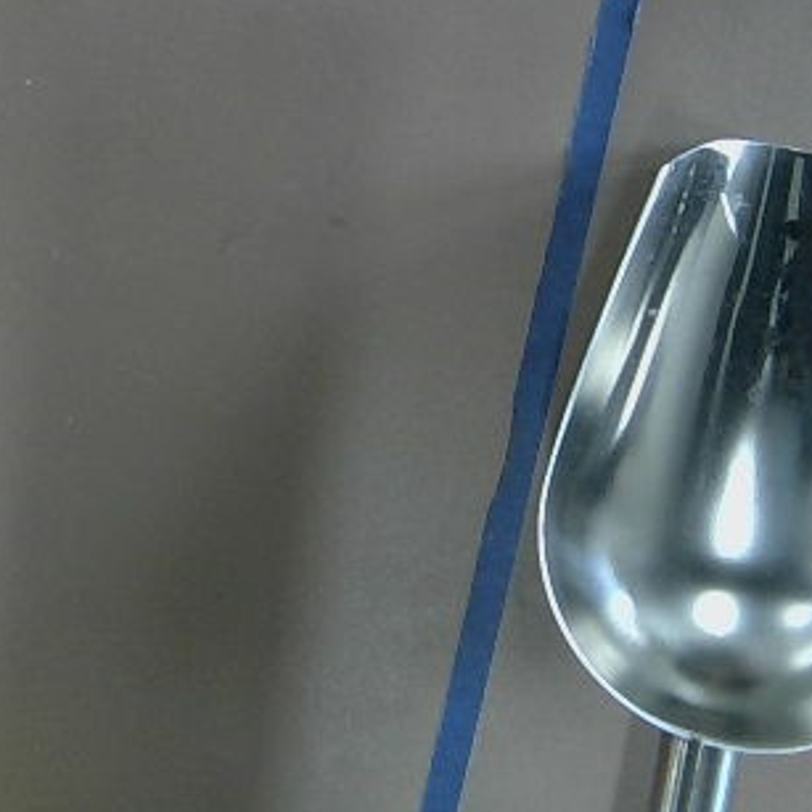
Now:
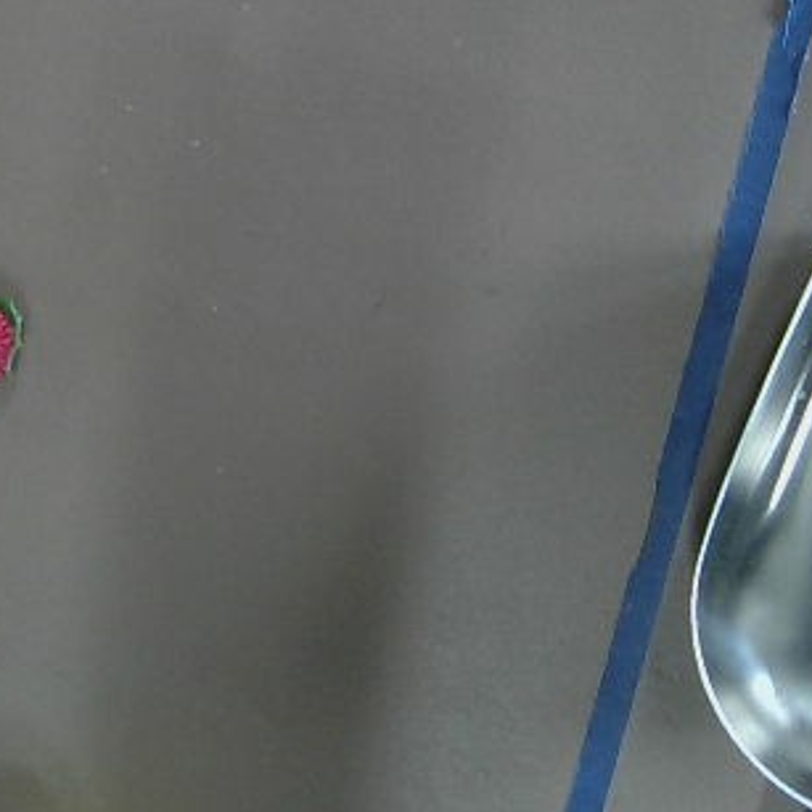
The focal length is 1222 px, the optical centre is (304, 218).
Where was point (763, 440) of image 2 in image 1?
[609, 358]
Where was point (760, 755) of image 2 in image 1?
[612, 678]
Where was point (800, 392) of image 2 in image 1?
[646, 309]
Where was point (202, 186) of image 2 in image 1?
[36, 125]
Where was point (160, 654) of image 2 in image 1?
[16, 612]
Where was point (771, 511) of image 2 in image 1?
[620, 432]
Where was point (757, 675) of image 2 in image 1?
[613, 598]
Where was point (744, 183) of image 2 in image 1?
[589, 99]
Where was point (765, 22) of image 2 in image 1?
out of view
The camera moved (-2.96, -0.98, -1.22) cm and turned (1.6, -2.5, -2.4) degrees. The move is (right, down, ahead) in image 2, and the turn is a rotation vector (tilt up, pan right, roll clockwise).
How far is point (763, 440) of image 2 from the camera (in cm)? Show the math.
Match in image 1: (609, 358)
Lens distortion: small
Corrected for the turn = (609, 358) rotated by (-1.6, 2.5, 2.4) degrees = (661, 409)
Shift in x = 661 - 763 = -102 px
Pixels from centre = 661 - 304 = 357 px
Depth = (focal length * move right - pixels from centre * move ahead) / shift = (1222 * (-2.96) - 357 * (-1.22)) / (-102) = (-3617.12 - (-435.54)) / (-102) = -3181.58 / (-102) = 31.2 cm
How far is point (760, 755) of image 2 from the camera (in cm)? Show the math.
Match in image 1: (612, 678)
Lens distortion: small
Corrected for the turn = (612, 678) rotated by (-1.6, 2.5, 2.4) degrees = (652, 737)
Shift in x = 652 - 760 = -108 px
Pixels from centre = 652 - 304 = 348 px
Depth = (focal length * move right - pixels from centre * move ahead) / shift = (1222 * (-2.96) - 348 * (-1.22)) / (-108) = (-3617.12 - (-424.56)) / (-108) = -3192.56 / (-108) = 29.6 cm
